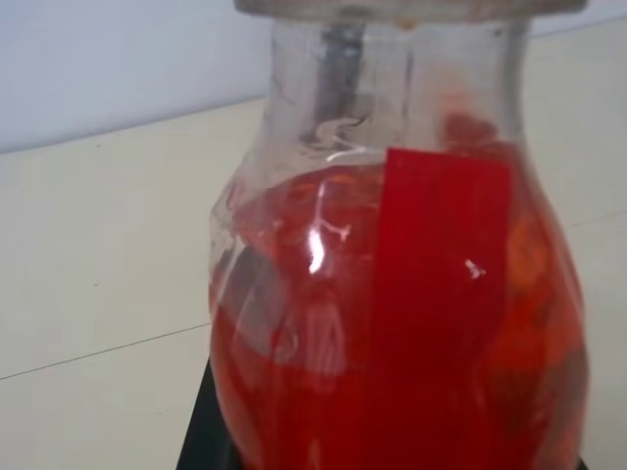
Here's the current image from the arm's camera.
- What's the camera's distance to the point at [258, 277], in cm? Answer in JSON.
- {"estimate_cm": 13.6}
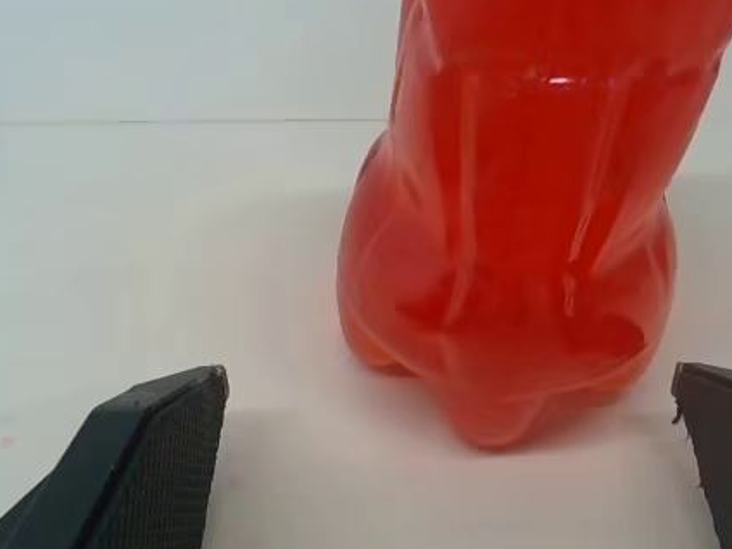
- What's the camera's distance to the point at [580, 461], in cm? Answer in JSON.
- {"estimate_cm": 10.0}
